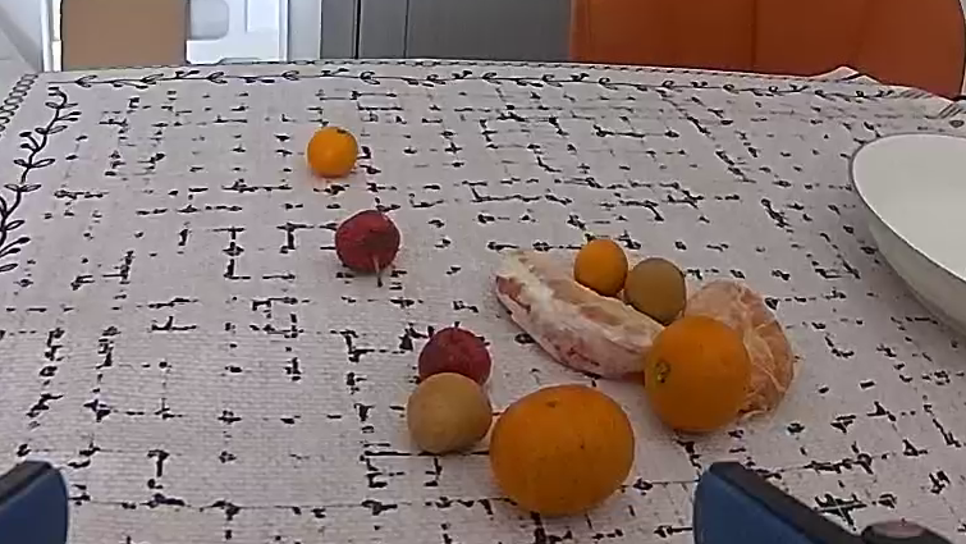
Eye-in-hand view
Prompt: Between saying the brown-green fruit at pixel 654,287 is on the photo's right and saying it is on the photo's left, which is the mistake, the second or the first?
A. the second B. the first
Response: A

Prompt: Filling the blank in 'the brown fruit at pixel 448,408 is to the ___ of the brown-green fruit at pixel 654,287', which word makes it true, right or left?
A. right B. left
Response: B

